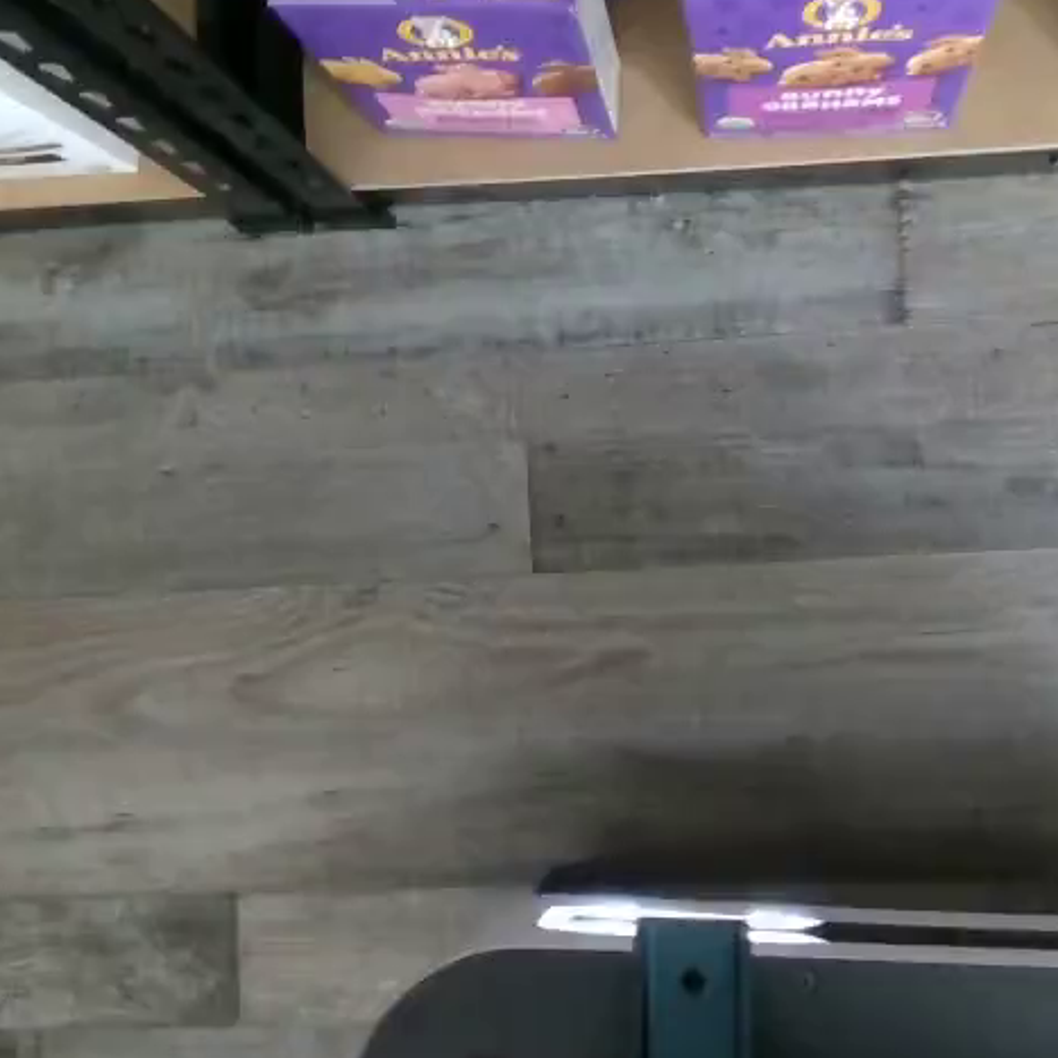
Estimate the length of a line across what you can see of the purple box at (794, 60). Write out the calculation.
Actual size ≈ 13.8 cm
Endpoints: (694, 60), (975, 60)
Size in the image = 975 - 694 = 281 px
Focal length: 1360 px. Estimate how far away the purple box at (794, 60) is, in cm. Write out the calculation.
Depth = focal length * actual size / size in the image = 1360 * 13.8 / 281 = 66.8 cm
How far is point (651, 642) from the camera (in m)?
0.853
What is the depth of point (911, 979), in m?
0.507
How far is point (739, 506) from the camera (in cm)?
84.9
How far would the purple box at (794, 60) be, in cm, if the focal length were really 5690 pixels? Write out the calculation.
Depth = focal length * actual size / size in the image = 5690 * 13.8 / 281 = 279.4 cm
